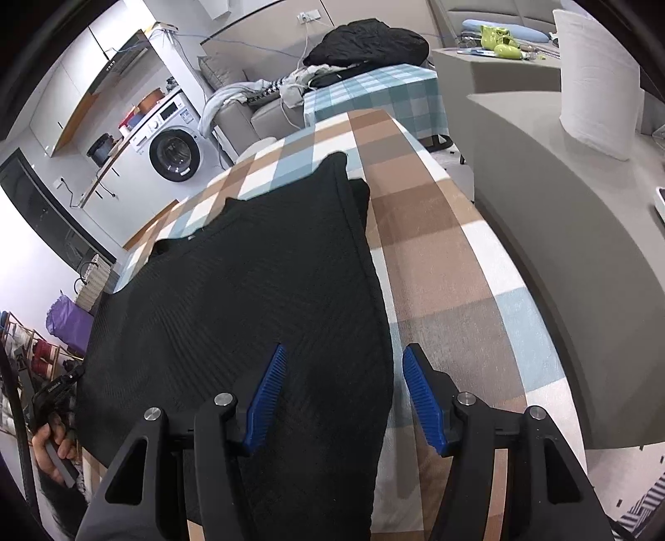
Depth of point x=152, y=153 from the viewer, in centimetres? 162.2
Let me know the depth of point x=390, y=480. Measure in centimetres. 11.1
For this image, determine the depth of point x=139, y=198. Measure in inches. 79.4
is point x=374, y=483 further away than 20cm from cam No.
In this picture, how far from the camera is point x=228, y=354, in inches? 7.4
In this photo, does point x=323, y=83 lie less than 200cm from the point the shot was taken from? Yes.
